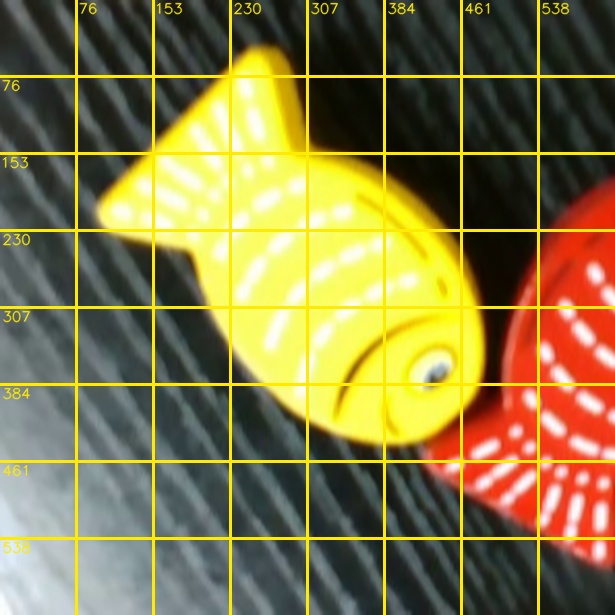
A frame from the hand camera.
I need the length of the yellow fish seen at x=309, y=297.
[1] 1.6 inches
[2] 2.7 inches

[1]

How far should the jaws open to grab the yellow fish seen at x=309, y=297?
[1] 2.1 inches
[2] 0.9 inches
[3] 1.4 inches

[2]

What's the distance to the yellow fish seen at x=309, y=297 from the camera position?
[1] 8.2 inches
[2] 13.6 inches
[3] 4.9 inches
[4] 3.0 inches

[3]

